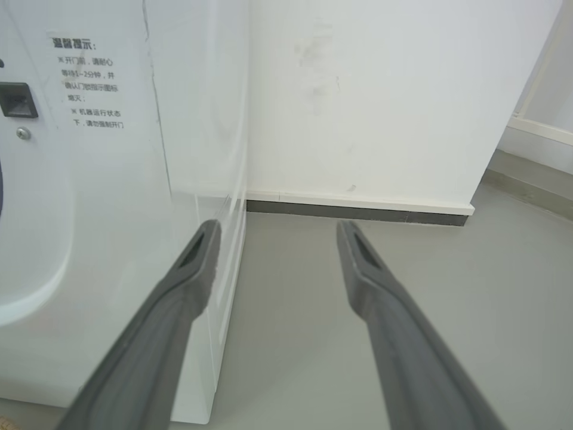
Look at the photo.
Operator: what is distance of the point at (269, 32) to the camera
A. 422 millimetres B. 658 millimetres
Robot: B
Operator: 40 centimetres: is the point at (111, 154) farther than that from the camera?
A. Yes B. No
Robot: B
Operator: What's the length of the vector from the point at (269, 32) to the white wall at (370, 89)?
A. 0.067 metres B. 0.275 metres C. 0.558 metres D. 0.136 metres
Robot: B
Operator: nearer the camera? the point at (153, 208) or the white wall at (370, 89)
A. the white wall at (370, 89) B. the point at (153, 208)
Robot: B
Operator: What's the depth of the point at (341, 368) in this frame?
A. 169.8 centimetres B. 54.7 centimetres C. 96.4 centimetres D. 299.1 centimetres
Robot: B
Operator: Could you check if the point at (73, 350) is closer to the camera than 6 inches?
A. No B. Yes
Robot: A
